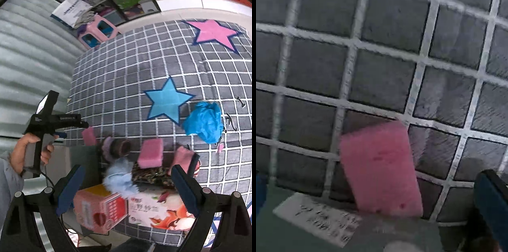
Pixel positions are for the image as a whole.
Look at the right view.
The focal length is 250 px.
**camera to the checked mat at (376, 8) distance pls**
15.6cm.

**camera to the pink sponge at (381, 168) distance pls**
17.2cm.

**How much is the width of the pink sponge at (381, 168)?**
4.9cm.

